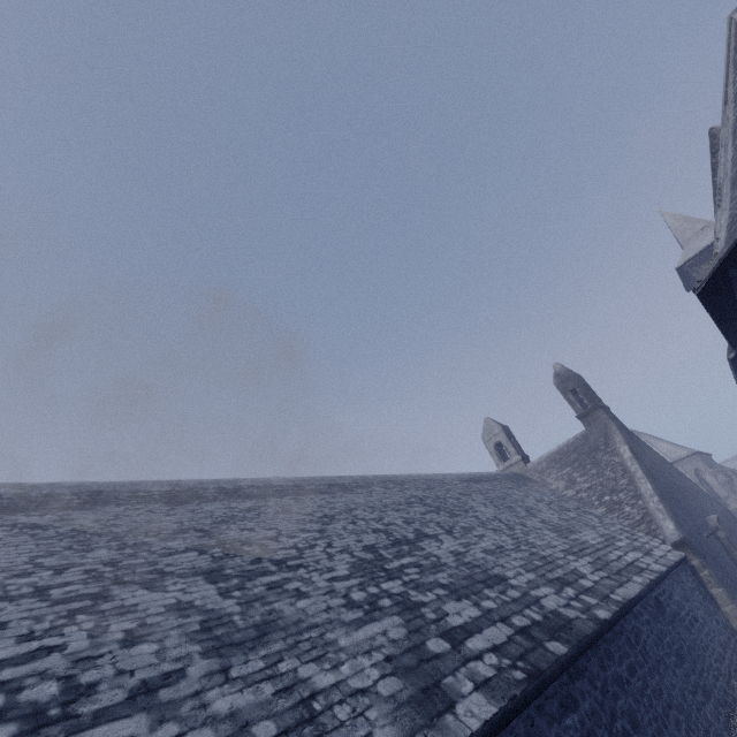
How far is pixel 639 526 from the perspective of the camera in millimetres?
13930

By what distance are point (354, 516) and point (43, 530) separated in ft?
21.9

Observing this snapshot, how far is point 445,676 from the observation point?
461cm

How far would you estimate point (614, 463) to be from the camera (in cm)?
1717

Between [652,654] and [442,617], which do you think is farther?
[652,654]

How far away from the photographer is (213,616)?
5.09 metres

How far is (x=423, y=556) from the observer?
8125mm

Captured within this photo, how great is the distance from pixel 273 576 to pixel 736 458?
104 meters

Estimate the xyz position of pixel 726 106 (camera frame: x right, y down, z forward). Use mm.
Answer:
(7459, -5465, 7688)

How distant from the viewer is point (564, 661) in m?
5.38

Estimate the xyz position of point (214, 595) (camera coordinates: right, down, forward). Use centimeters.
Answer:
(-234, 345, 560)

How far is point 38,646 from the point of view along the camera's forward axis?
4.07m

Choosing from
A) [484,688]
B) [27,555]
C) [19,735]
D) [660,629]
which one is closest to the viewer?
[19,735]

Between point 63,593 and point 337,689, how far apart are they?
13.1ft

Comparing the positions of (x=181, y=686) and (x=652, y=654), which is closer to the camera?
(x=181, y=686)

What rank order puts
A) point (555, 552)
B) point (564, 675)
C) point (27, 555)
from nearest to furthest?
point (564, 675)
point (27, 555)
point (555, 552)

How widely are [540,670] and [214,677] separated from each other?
4.19 metres

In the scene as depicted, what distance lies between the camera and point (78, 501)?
8320 millimetres

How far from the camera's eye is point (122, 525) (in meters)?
7.56

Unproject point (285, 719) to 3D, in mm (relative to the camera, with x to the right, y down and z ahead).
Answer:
(-831, 3490, 3668)

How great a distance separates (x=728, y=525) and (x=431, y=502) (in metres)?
17.5

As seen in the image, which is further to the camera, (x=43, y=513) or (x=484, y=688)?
(x=43, y=513)

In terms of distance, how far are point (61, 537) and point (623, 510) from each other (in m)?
18.2
